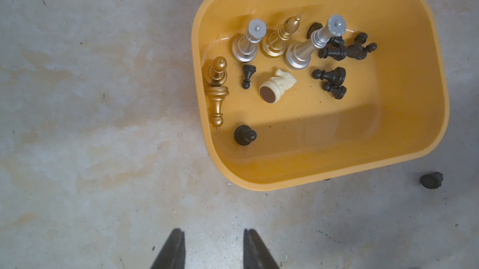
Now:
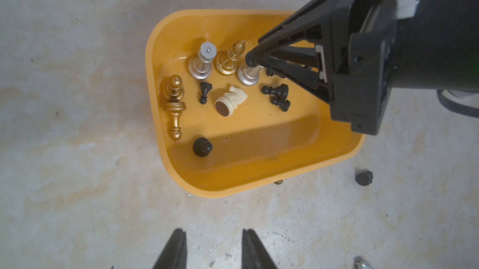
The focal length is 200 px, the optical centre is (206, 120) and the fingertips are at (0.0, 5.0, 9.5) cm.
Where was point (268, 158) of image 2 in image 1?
[316, 150]
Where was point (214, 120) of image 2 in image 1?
[257, 107]
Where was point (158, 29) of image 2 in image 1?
[204, 7]
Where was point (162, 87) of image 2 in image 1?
[204, 70]
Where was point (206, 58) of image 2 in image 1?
[254, 38]
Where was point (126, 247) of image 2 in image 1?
[166, 230]
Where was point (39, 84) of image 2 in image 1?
[87, 67]
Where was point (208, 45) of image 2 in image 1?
[257, 23]
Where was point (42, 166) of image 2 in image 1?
[91, 146]
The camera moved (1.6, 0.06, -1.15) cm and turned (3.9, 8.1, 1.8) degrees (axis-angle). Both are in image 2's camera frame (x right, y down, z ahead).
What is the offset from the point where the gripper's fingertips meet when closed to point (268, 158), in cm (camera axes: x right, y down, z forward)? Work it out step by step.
Match in image 1: (316, 150)
Lens distortion: small
With the camera's turn undone = (316, 150) rotated by (-3.9, -8.1, -1.8) degrees = (284, 159)
Parallax in x = 284 - 268 = 16 px
Pixels from centre = 284 - 206 = 78 px
Depth = (focal length * move right - pixels from centre * move ahead) / parallax = (200 * 1.6 - 78 * (-1.15)) / 16 = (320 - (-89.7)) / 16 = 409.7 / 16 = 25.6 cm
Right of the camera ≈ 7.8 cm
Down from the camera ≈ 4.5 cm
From the fingertips = (right, down, depth) - fingertips = (7.8, 4.5, 25.6) - (0.0, 5.0, 9.5) = (7.8, -0.5, 16.1) cm
Between the fingers? no
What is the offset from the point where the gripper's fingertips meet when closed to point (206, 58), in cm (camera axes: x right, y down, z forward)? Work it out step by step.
Match in image 1: (254, 38)
Lens distortion: small
With the camera's turn undone = (254, 38) rotated by (-3.9, -8.1, -1.8) degrees = (222, 54)
Parallax in x = 222 - 206 = 16 px
Pixels from centre = 222 - 206 = 16 px
Depth = (focal length * move right - pixels from centre * move ahead) / parallax = (200 * 1.6 - 16 * (-1.15)) / 16 = (320 - (-18.4)) / 16 = 338.4 / 16 = 21.1 cm
Right of the camera ≈ 0.0 cm
Down from the camera ≈ -6.1 cm
From the fingertips = (right, down, depth) - fingertips = (0.0, -6.1, 21.1) - (0.0, 5.0, 9.5) = (0.0, -11.1, 11.6) cm
Between the fingers? no
